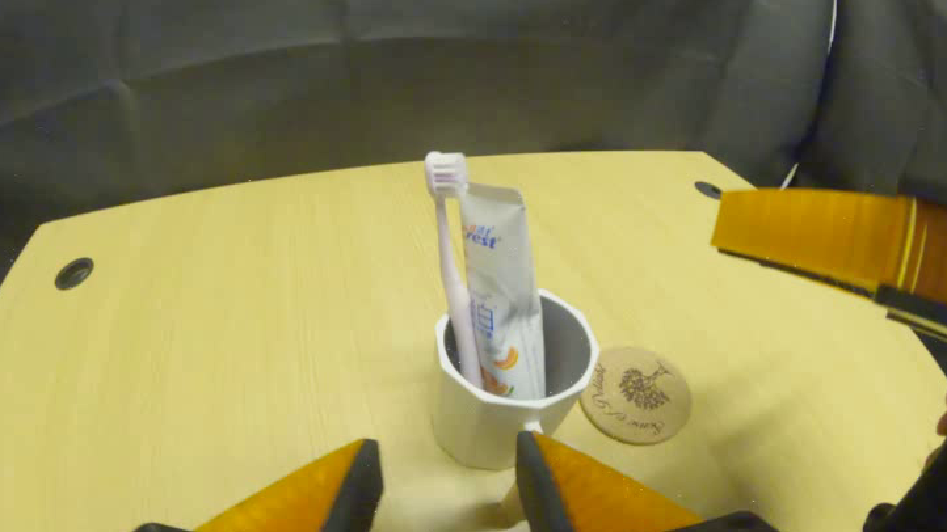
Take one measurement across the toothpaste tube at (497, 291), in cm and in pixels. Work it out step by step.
Actual size ≈ 3.1 cm
Edges: (470, 295), (535, 287)
Size in pixels = √((535 − 470)² + (295 − 287)²) = 65 px
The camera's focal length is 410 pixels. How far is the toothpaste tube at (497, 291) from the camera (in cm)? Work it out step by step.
Depth = focal length × actual size / size in pixels = 410 × 3.1 / 65 = 19.6 cm
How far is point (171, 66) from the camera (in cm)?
39.0
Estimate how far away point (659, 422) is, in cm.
24.3
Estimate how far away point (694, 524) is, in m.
0.062
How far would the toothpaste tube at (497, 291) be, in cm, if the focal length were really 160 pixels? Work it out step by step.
Depth = focal length × actual size / size in pixels = 160 × 3.1 / 65 = 7.6 cm
